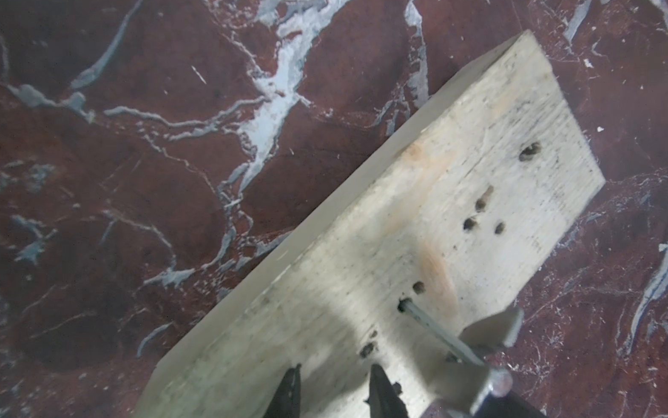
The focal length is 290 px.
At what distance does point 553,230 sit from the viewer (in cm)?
13.0

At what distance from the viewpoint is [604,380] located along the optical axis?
7.68 inches

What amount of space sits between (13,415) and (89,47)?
0.451ft

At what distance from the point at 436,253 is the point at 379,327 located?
0.112 ft

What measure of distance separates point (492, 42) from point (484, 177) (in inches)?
3.84

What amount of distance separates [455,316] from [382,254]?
0.136ft

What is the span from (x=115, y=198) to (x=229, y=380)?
83 mm

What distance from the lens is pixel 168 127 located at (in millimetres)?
122

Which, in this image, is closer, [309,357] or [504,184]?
[309,357]

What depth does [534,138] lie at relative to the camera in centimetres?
12.0

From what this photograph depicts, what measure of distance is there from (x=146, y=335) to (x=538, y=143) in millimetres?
183

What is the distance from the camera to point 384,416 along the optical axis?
70 mm

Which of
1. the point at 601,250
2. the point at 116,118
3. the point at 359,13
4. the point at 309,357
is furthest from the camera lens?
the point at 601,250

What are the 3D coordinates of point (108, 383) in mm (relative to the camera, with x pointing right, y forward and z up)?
(-94, 118, -68)

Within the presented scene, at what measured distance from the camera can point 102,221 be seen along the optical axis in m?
0.117

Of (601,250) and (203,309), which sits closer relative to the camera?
(203,309)

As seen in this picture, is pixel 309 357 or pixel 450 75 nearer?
pixel 309 357

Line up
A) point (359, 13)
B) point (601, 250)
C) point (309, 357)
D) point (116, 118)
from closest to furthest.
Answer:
point (309, 357), point (116, 118), point (359, 13), point (601, 250)

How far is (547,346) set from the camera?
18.1 cm

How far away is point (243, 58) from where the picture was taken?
5.12 inches

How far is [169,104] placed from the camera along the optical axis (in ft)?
0.401

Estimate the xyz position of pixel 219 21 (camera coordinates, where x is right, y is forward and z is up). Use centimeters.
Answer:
(-5.0, 12.7, 7.7)

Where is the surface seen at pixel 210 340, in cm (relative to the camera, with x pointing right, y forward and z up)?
(-3.9, 9.0, -3.9)
